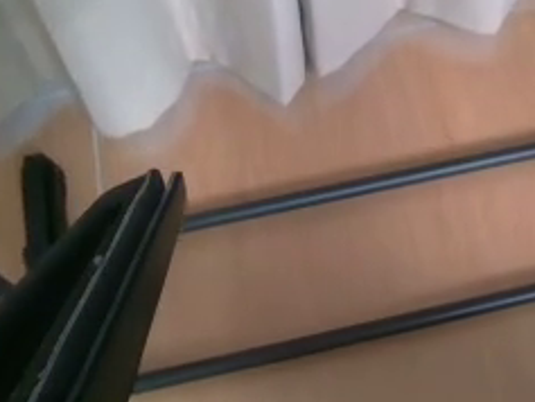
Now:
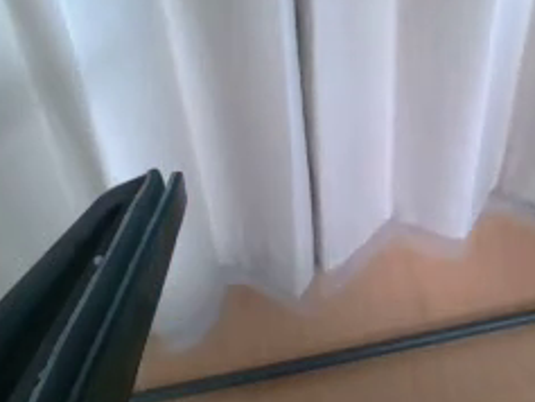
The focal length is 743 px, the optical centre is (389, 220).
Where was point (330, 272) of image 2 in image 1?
[325, 77]
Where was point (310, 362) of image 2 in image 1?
[308, 196]
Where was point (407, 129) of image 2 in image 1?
out of view
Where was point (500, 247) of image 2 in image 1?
out of view
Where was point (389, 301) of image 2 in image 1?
[404, 121]
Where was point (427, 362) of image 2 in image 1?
[452, 194]
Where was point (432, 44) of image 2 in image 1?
out of view
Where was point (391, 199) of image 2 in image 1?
out of view
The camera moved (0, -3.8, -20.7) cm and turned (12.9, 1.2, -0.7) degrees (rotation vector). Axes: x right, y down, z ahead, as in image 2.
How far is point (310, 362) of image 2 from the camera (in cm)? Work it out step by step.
In image 1: (308, 196)
Lens distortion: small
Corrected for the turn = (308, 196) rotated by (-12.9, -1.2, 0.7) degrees = (290, 364)
Shift in x = 290 - 310 = -20 px
Pixels from centre = 290 - 389 = -99 px
Depth = (focal length * move right - pixels from centre * move ahead) / shift = (743 * 0 - (-99) * (-20.7)) / (-20) = (0 - 2049.3) / (-20) = -2049.3 / (-20) = 102.5 cm
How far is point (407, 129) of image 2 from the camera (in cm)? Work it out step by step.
In image 1: out of view, so can't triangulate
Estimated depth ≈ 98.0 cm
